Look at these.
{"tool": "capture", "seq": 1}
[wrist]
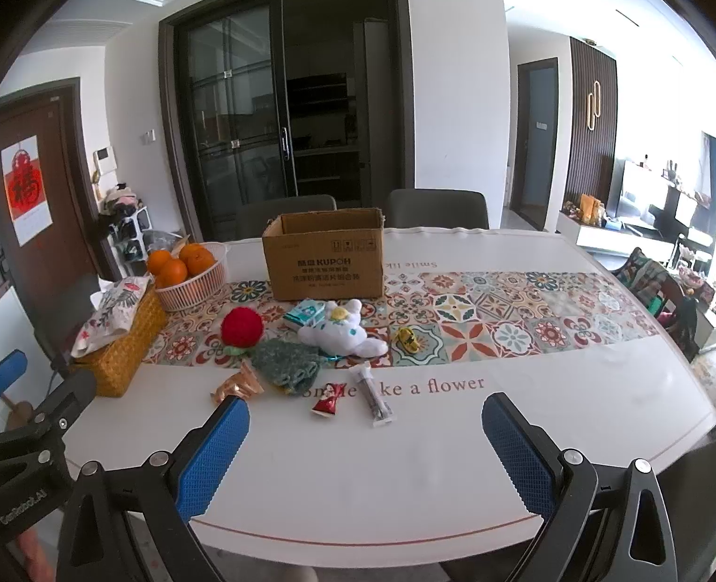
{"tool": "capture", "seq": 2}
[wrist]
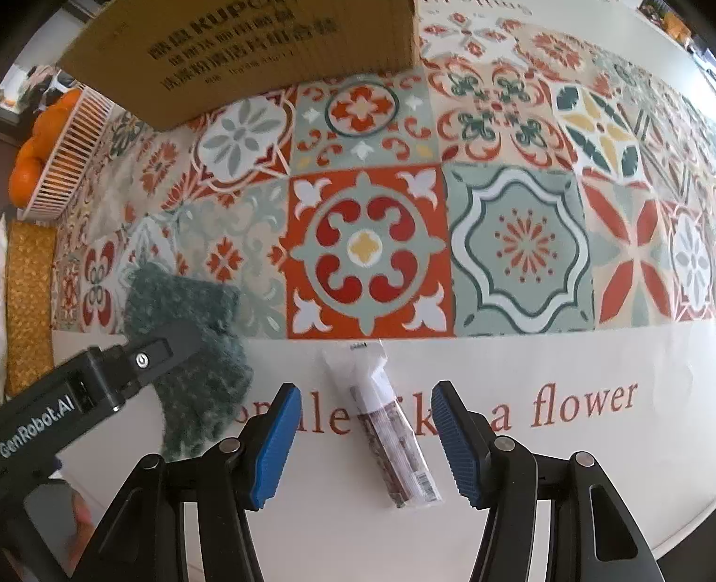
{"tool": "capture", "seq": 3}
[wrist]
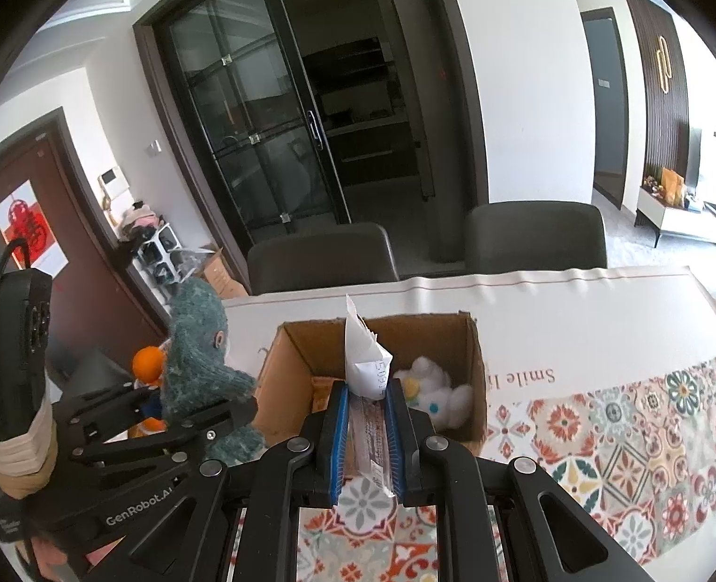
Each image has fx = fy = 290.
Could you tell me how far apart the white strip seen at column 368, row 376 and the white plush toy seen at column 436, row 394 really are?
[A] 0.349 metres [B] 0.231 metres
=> B
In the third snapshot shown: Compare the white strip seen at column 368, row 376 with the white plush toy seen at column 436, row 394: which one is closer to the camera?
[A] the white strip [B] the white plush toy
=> A
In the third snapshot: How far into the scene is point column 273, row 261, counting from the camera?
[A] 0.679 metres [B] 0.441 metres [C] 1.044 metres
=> A
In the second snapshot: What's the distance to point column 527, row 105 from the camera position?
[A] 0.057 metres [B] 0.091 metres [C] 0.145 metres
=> C
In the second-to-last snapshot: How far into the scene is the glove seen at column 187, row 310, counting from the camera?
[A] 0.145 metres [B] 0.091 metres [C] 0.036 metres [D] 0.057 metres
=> A
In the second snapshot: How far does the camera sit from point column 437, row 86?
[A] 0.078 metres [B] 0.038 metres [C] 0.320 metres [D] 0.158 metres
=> D
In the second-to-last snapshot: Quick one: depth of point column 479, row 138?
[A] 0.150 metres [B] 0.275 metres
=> A
